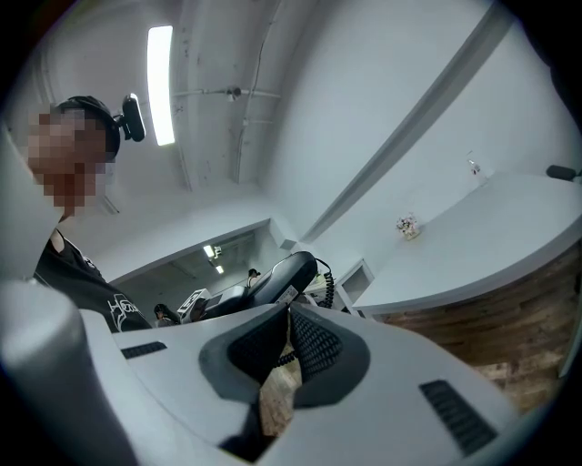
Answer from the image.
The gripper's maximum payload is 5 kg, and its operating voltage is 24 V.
Could you tell me how far apart pixel 325,129 and pixel 214,285 really are? Answer in m. Answer in a sentence.
A string stretched from pixel 325,129 to pixel 214,285 would measure 6.8 m.
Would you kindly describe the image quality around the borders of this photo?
Dark corners with strong wide-angle distortion.
Along the viewing direction, how far away is the spot located at 285,273? Answer in m. Answer in a sentence.
The camera is separated from the spot located at 285,273 by 0.2 m.
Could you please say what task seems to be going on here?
The gripper seems to be holding or picking up a light brown object between its jaws.
Which of pixel 325,129 and pixel 214,285 is at the front, depth-wise? Answer in a sentence.
Weighing pixel 325,129 against pixel 214,285 for camera distance, the nearer is pixel 325,129.
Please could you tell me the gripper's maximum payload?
The gripper's maximum payload is 5 kg.
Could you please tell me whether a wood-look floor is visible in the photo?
Yes, a brown wood-look floor is visible on the right side.
